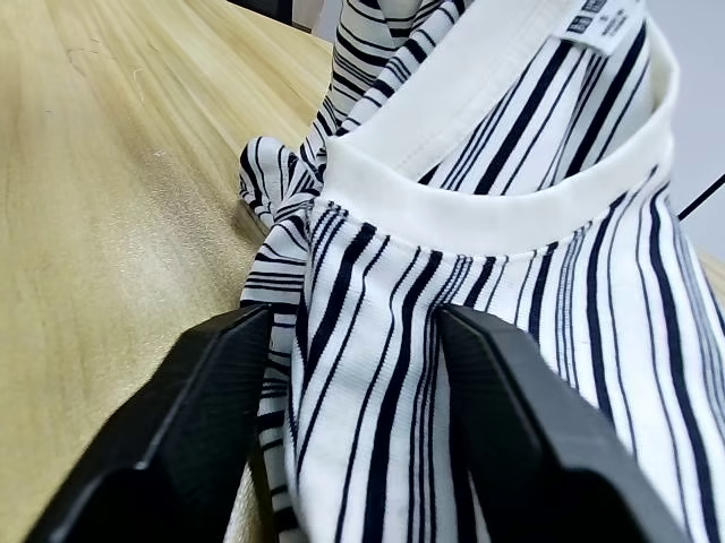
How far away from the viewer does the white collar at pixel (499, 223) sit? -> 10.5 centimetres
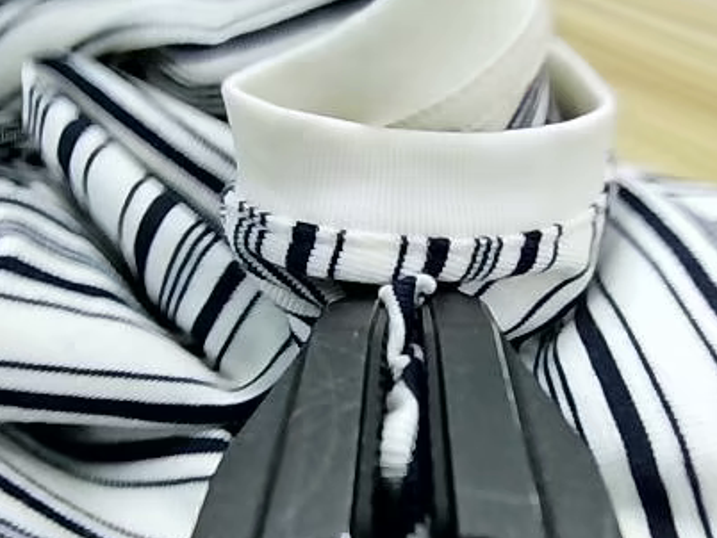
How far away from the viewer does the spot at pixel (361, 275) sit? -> 8.8 centimetres
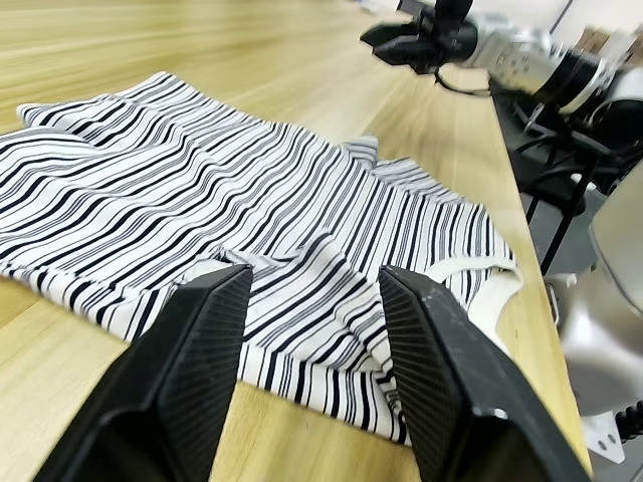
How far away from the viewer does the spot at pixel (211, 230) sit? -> 21.2 centimetres
